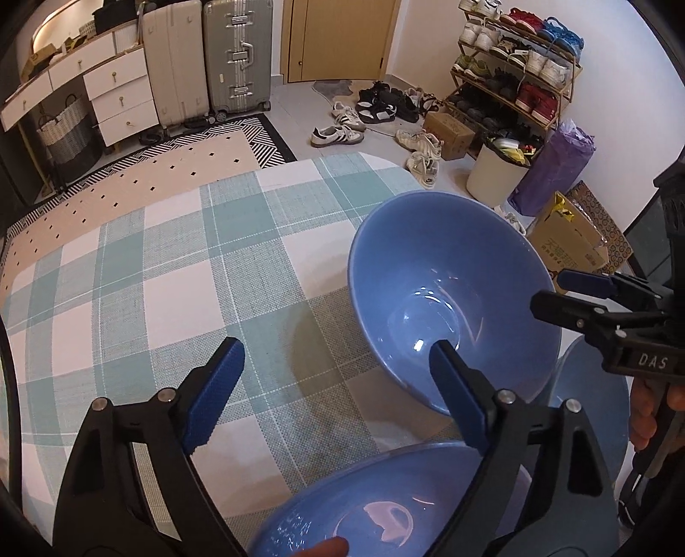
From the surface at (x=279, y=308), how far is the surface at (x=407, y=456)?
about 178 mm
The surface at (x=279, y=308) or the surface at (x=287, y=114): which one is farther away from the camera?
the surface at (x=287, y=114)
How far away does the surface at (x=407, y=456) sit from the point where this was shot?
about 119 mm
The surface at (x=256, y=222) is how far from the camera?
about 306 mm
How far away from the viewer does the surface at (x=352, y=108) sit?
about 1711 mm
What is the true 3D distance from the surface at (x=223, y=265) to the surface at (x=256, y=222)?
about 70 mm
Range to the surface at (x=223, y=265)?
about 268 mm
